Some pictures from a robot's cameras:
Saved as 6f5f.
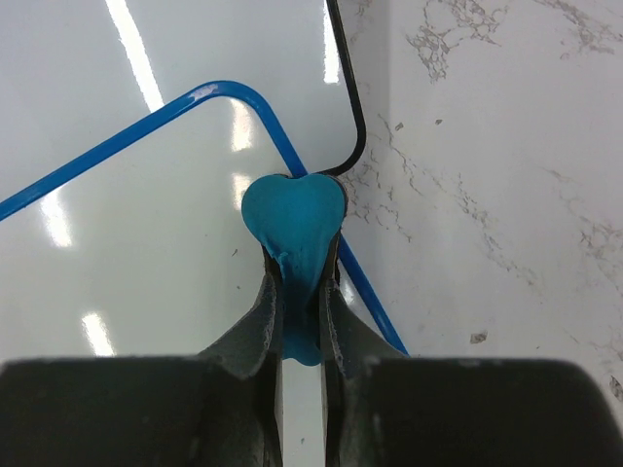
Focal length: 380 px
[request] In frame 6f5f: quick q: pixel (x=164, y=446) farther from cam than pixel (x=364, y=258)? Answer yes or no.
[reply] No.
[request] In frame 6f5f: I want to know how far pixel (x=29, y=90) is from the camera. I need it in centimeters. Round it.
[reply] Roughly 23 centimeters.
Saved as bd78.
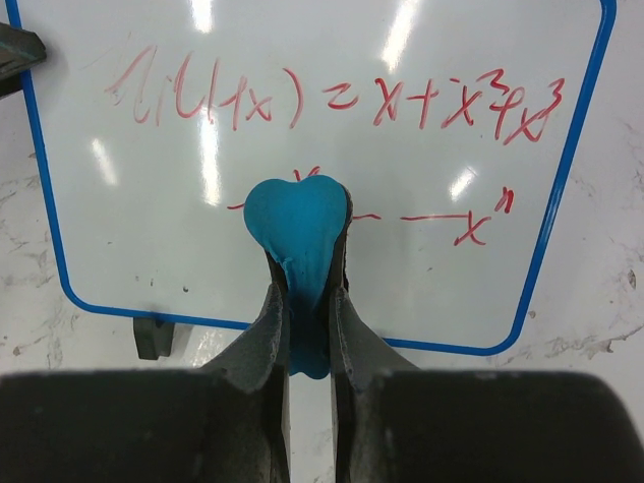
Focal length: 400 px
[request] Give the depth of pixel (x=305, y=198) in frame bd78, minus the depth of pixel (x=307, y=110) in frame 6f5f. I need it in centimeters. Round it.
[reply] -9 centimeters.
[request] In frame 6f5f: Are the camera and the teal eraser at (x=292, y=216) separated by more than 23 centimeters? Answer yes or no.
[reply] No.
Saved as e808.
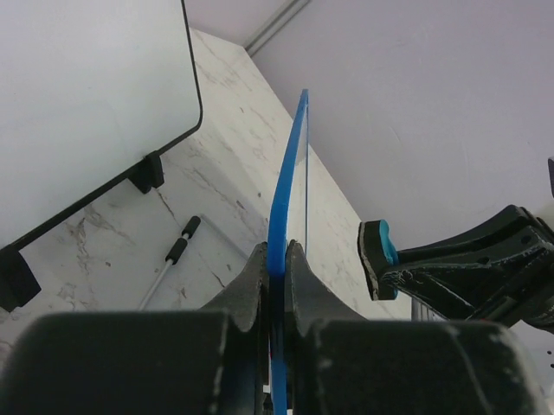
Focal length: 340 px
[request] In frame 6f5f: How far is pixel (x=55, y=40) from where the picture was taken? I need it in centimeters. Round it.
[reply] Roughly 22 centimeters.
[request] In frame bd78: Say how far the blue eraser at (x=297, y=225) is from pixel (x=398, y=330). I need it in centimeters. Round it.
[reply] Roughly 16 centimeters.
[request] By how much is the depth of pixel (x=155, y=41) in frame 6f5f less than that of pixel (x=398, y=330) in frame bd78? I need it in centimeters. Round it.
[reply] 4 centimeters.
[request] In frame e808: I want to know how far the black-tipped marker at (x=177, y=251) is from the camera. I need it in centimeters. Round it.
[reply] Roughly 30 centimeters.
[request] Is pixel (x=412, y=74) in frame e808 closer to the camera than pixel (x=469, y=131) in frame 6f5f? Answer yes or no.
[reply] No.
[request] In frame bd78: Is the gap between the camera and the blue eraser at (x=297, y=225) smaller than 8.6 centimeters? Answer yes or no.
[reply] No.
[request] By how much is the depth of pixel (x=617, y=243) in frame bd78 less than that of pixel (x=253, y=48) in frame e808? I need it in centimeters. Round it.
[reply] 50 centimeters.
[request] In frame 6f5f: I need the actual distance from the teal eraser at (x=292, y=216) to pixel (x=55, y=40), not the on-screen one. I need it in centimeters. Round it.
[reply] Roughly 20 centimeters.
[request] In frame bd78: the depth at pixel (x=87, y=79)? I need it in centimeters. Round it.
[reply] Roughly 22 centimeters.
